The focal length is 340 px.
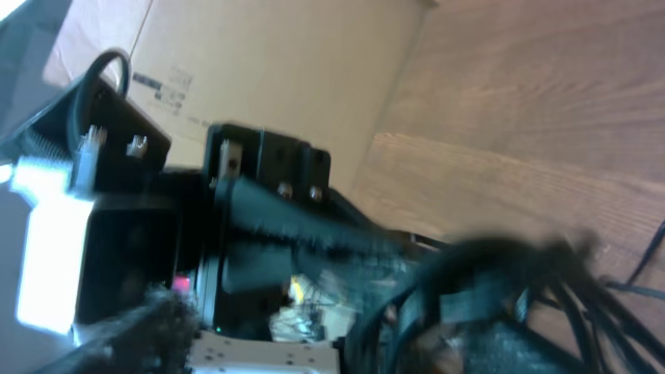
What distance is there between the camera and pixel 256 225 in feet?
0.472

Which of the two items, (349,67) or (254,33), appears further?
(349,67)

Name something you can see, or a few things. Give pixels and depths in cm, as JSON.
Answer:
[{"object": "cardboard box", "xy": [260, 52], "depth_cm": 90.1}]

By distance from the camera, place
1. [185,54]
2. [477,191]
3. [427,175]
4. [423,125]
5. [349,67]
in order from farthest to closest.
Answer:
[349,67], [185,54], [423,125], [427,175], [477,191]

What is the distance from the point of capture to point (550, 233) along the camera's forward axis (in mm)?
437

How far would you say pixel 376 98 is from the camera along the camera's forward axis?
39.90 inches

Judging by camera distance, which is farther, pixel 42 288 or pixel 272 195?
pixel 272 195

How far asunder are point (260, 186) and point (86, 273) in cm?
6.8

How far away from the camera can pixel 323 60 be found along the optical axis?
3.114 ft

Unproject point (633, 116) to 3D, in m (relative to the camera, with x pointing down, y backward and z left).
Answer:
(-0.081, -0.396, -0.360)

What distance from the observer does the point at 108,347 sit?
6.2cm

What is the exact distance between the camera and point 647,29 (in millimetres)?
416

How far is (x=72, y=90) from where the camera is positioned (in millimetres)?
169

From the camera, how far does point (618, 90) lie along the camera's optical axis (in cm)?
42.1

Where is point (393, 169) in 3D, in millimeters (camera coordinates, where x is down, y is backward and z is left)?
(-39, -856, -161)

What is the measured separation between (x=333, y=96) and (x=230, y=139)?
85.0cm

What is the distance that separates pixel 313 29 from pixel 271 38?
0.387 feet

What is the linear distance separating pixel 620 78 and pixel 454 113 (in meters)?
0.304
